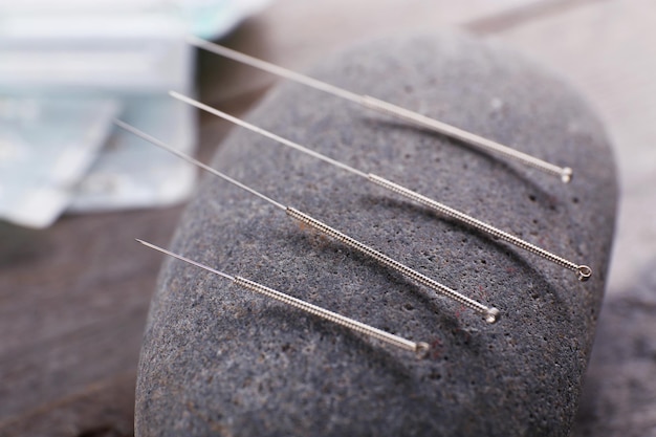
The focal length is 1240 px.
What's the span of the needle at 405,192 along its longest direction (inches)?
2.0in
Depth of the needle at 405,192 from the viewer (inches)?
5.7in
